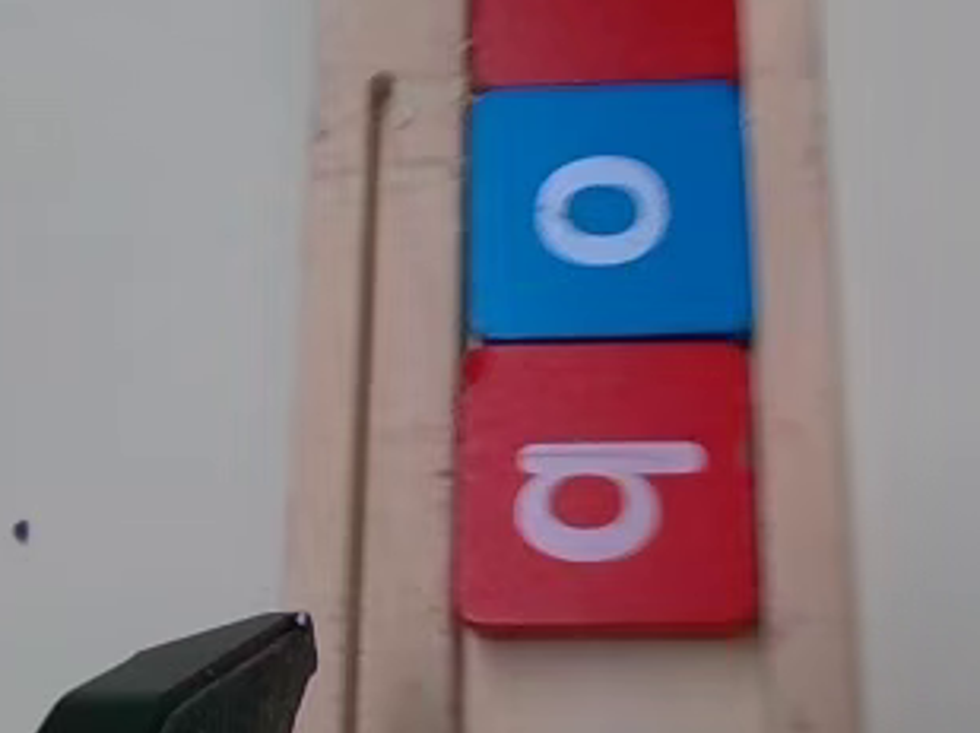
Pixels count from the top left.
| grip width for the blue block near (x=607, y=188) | 35 mm |
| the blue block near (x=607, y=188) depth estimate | 158 mm |
